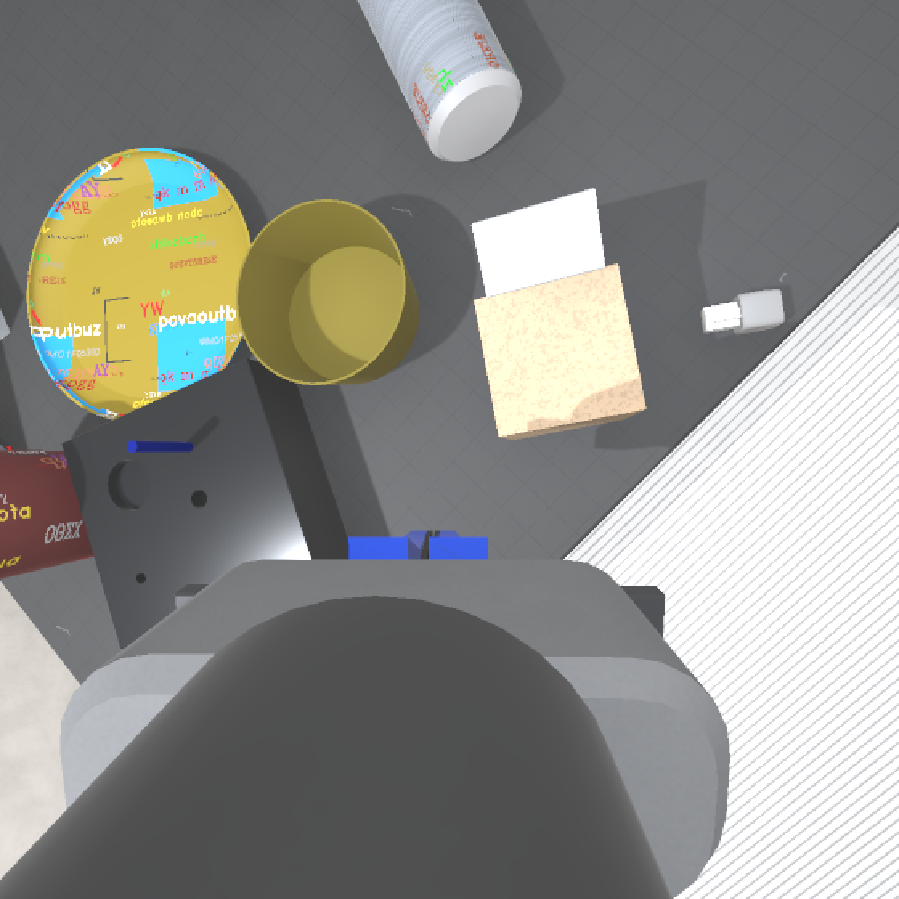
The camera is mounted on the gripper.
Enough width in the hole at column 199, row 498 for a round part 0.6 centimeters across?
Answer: yes
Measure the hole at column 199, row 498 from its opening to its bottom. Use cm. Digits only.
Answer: 0.8
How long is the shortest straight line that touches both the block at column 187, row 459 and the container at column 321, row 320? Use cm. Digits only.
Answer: 0.5
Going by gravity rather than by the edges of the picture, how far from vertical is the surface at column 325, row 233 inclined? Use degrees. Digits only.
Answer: 8
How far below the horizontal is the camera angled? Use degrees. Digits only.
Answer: 77
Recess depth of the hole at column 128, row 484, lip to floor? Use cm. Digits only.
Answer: 0.6
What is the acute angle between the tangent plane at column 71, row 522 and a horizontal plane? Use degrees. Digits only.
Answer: 89
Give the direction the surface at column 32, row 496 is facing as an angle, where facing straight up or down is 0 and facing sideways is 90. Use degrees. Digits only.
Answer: 89
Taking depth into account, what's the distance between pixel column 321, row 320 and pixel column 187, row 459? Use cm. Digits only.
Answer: 11.0
